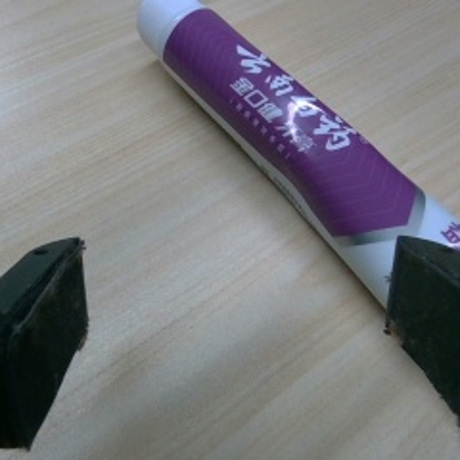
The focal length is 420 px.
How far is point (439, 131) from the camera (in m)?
0.18
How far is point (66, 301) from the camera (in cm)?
8.5
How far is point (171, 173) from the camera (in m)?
0.16
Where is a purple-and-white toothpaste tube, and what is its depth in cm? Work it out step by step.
Position in the image: (361, 204)
Edges: (322, 234), (384, 159)
Apparent span = √((384 − 322)² + (234 − 159)²) = 97 px
Actual span ≈ 3.1 cm
Distance from the camera = focal length × actual span / apparent span = 420 × 3.1 / 97 = 13.4 cm
